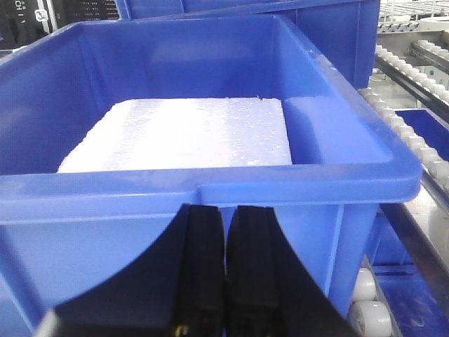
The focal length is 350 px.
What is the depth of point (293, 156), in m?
0.427
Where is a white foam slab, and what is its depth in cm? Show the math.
Position in the image: (178, 133)
Opposite edges: (86, 136), (285, 129)
Size in pixels = √((285 − 86)² + (136 − 129)²) = 199 px
Real size ≈ 24.4 cm
Depth = focal length × real size ÷ size in pixels = 350 × 24.4 ÷ 199 = 42.9 cm
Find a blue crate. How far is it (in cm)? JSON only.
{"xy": [72, 227], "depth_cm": 19.1}
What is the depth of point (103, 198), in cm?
16.1
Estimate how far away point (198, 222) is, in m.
0.103
